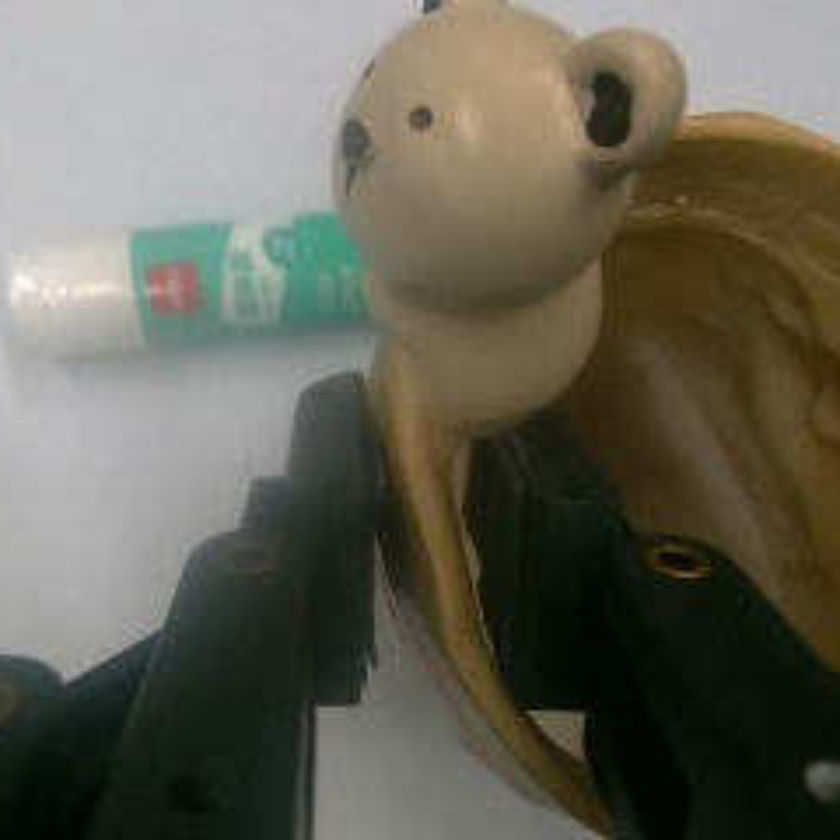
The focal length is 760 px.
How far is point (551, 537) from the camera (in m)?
0.075
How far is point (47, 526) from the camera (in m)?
0.161
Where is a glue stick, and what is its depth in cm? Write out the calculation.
Location: (197, 285)
Edges: (180, 230), (191, 345)
Apparent span = √((191 - 180)² + (345 - 230)²) = 116 px
Real span ≈ 2.4 cm
Distance = focal length × real span / apparent span = 760 × 2.4 / 116 = 15.7 cm
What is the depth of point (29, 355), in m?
0.174
